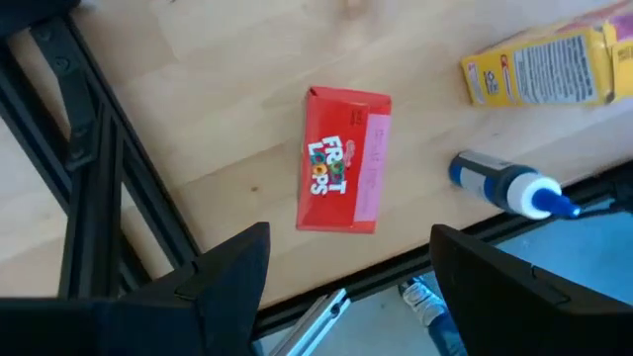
the yellow cereal carton at (x=561, y=63) distance from lens = 6.8 in
the red carton at (x=348, y=122) distance from lens = 6.0 in
the blue-capped bottle at (x=506, y=183) distance from lens = 8.4 in
true width of the red carton at (x=348, y=122) = 1.6 in
the red carton at (x=348, y=122) actual length = 2.7 in
